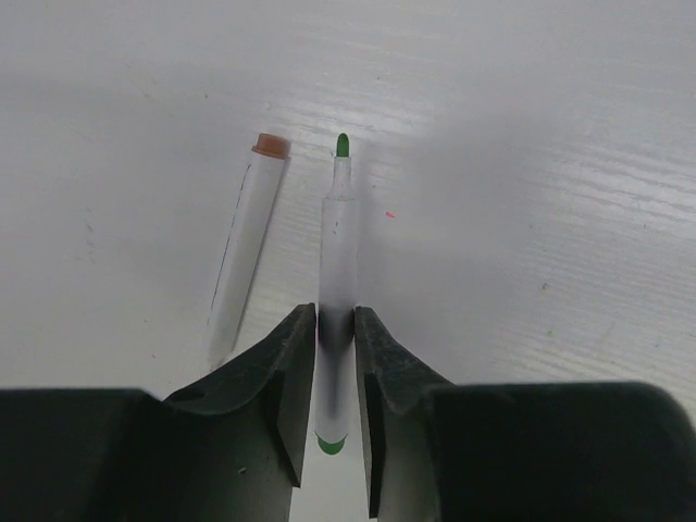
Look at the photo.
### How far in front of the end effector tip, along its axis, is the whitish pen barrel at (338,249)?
Around 0.6 inches.

